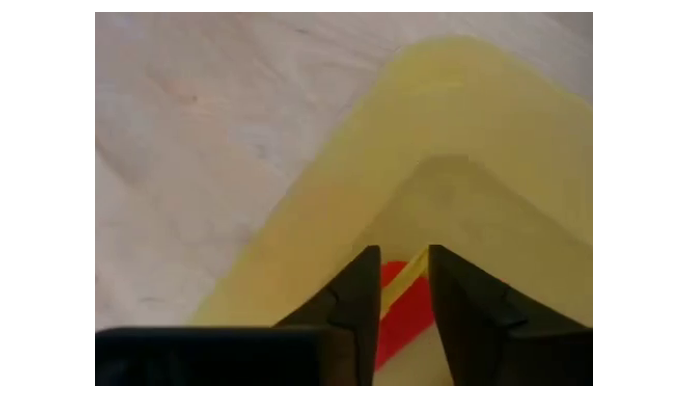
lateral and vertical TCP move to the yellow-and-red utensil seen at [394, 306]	left by 1 mm / down by 29 mm
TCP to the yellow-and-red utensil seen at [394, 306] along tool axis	12 mm
